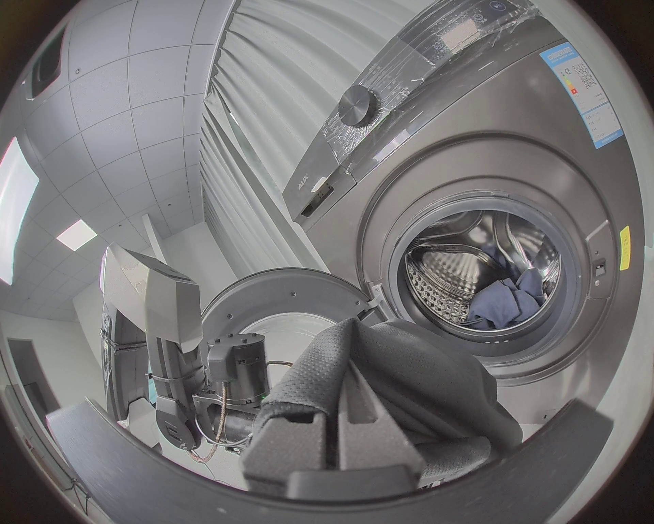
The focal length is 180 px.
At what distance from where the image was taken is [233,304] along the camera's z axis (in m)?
0.302

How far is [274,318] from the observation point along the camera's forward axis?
0.317m

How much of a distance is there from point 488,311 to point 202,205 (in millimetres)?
4480

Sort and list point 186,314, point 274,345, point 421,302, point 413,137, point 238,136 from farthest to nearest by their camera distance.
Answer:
point 238,136 > point 421,302 > point 274,345 > point 413,137 > point 186,314

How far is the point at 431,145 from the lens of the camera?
170 mm

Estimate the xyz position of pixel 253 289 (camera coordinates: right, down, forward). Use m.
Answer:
(-0.138, 0.053, 0.312)

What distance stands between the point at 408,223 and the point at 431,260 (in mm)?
384

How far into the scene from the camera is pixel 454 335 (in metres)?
0.336

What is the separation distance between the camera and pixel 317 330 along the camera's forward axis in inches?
12.91

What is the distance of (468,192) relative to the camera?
17.3cm

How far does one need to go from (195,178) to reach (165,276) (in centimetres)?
350.1

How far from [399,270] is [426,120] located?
23.8 cm

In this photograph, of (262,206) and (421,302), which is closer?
(421,302)

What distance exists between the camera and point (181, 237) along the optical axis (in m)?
3.389

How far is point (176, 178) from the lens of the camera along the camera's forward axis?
2.168m

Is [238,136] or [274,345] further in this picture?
[238,136]

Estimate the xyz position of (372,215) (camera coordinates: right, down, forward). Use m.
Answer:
(0.077, -0.079, 0.294)
